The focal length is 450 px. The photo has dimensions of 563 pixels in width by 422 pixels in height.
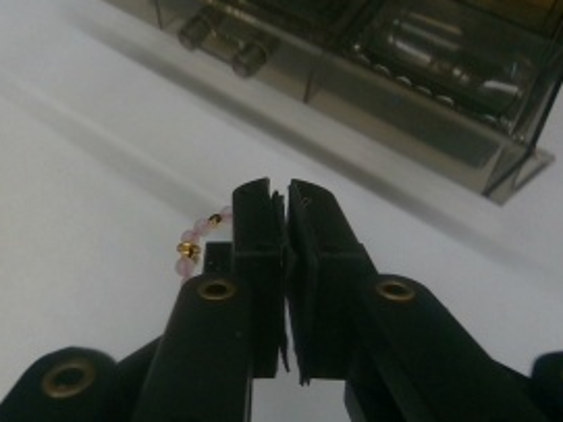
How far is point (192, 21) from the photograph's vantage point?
167 millimetres

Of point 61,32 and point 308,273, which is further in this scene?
point 61,32

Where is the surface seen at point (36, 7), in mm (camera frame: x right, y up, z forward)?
(-163, 136, 279)

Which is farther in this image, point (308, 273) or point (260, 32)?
point (260, 32)

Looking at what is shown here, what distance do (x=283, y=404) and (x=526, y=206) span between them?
0.533 feet

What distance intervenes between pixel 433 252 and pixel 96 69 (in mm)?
214

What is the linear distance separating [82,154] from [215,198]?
7.6 centimetres

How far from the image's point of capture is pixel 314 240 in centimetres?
8.2

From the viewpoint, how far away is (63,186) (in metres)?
0.219

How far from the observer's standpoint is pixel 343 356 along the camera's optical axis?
0.270 ft

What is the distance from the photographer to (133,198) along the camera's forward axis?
221mm

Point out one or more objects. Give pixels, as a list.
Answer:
- beaded bracelet (194, 240)

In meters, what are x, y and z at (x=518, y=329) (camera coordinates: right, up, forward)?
(0.105, -0.053, 0.215)

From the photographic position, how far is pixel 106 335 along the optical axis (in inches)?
7.39

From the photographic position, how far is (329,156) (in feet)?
0.817

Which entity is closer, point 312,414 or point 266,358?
point 266,358

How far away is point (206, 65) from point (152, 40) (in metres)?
0.041

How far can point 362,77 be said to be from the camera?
152 mm
